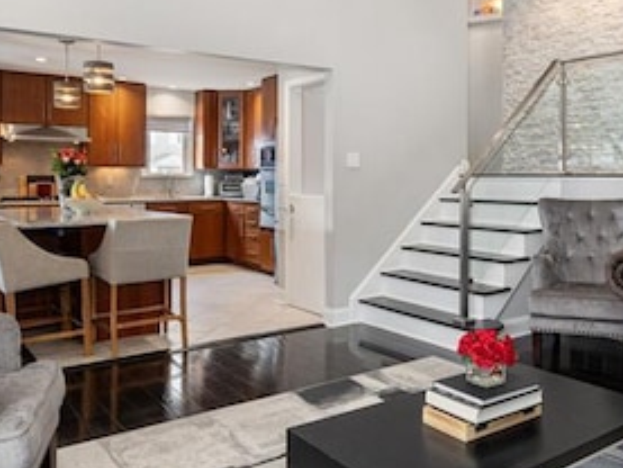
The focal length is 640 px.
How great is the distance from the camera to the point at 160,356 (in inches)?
180

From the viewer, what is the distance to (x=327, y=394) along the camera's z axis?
3.65m

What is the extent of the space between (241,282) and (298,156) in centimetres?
212

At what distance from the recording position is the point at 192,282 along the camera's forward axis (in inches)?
305

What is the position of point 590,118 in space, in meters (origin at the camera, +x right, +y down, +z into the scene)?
(2.31, -0.96, 4.94)

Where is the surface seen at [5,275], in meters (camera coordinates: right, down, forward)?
(-1.87, 0.24, 4.33)

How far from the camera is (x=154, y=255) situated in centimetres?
459

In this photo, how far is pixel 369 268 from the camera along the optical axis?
5.60 meters

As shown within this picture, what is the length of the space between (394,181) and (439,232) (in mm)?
610

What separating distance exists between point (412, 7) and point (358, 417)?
14.1 feet

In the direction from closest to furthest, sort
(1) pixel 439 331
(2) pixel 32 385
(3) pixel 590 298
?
1. (2) pixel 32 385
2. (3) pixel 590 298
3. (1) pixel 439 331

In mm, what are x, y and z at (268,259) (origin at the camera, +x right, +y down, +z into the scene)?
(-482, 298, 8191)

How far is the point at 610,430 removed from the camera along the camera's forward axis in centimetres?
209

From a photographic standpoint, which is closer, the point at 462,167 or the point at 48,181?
the point at 462,167

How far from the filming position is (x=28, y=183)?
843cm

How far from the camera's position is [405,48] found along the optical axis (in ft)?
18.3

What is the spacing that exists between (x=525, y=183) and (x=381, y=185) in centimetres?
125

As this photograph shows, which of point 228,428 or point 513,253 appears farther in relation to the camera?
point 513,253

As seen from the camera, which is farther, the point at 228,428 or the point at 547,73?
the point at 547,73

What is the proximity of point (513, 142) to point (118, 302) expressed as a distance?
346 centimetres

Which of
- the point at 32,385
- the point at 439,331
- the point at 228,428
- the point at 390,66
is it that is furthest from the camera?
the point at 390,66

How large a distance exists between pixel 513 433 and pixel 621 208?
113 inches

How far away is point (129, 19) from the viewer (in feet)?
14.5
